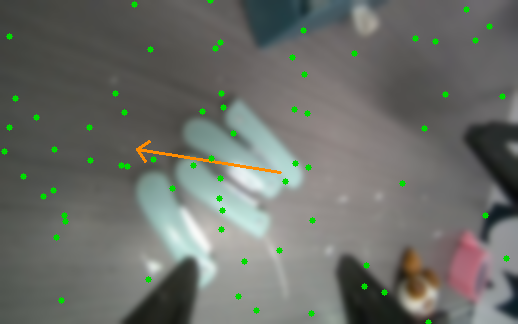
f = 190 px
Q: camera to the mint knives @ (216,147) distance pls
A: Depth: 153 millimetres.
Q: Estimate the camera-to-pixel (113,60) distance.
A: 125 millimetres.
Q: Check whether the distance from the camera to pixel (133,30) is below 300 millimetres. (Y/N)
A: Y
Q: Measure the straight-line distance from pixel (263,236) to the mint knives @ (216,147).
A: Around 96 millimetres, point to point.
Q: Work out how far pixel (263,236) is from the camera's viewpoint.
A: Maybe 193 millimetres.
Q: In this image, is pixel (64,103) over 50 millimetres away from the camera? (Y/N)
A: Y
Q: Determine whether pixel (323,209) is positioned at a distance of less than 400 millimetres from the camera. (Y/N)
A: Y
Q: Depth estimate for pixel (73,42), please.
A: Roughly 115 millimetres.
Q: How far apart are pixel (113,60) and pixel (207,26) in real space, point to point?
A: 67 millimetres or so.
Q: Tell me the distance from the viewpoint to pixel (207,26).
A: Estimated at 146 millimetres.
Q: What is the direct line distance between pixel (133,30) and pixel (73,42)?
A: Approximately 33 millimetres.
